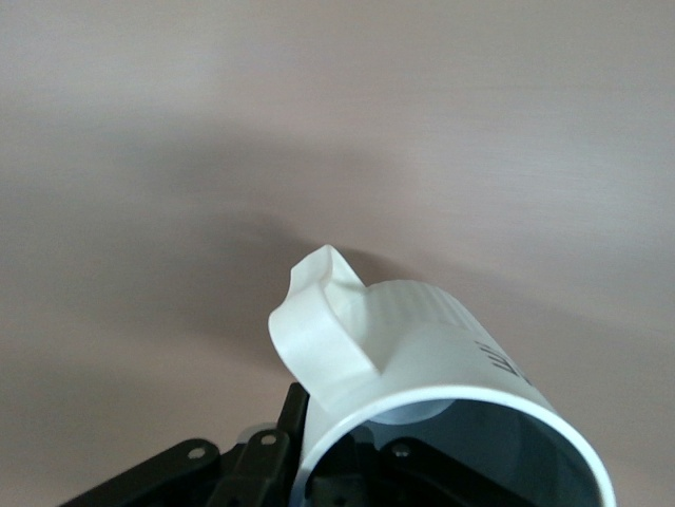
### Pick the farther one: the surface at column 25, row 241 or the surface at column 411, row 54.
The surface at column 25, row 241

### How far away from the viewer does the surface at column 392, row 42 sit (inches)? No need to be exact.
Approximately 9 inches

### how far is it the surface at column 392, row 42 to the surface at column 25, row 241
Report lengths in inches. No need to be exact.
Approximately 11 inches

